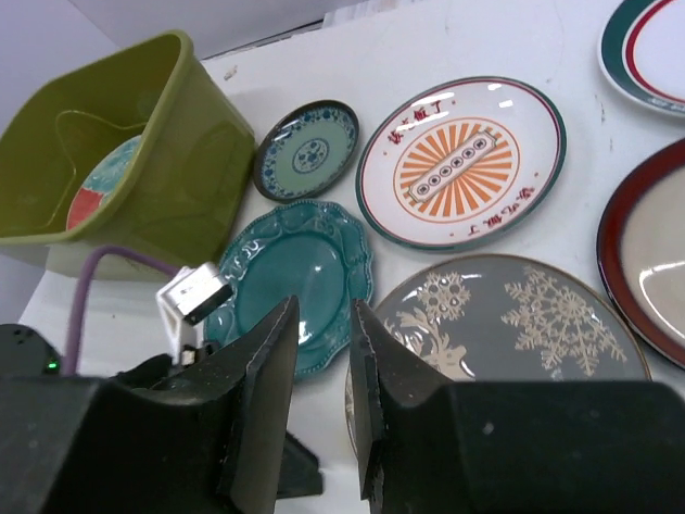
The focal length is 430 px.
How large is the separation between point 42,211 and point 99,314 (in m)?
0.199

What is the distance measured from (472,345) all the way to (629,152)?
0.679ft

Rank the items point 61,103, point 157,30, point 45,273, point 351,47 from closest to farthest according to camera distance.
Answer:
point 351,47, point 61,103, point 45,273, point 157,30

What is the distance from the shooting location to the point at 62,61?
0.782m

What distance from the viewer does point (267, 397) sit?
97 mm

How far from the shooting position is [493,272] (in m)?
0.357

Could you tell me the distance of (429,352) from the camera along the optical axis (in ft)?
1.164

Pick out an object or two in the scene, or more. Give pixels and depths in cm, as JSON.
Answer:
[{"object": "olive plastic bin", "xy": [157, 147], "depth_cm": 41.4}, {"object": "teal plate", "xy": [303, 281], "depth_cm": 44.5}]

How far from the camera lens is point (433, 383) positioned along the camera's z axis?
0.076m

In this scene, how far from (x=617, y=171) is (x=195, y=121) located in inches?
16.07

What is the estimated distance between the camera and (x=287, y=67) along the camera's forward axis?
65.5 cm

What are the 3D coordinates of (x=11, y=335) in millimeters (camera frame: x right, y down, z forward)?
(-188, 44, 238)

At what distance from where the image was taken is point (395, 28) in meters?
0.574

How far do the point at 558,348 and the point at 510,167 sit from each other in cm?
17.0

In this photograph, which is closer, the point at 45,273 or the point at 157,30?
the point at 45,273

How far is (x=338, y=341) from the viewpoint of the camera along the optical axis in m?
0.378

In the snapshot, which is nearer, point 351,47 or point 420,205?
point 420,205

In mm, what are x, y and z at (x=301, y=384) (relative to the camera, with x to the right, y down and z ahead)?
(-39, 120, 401)
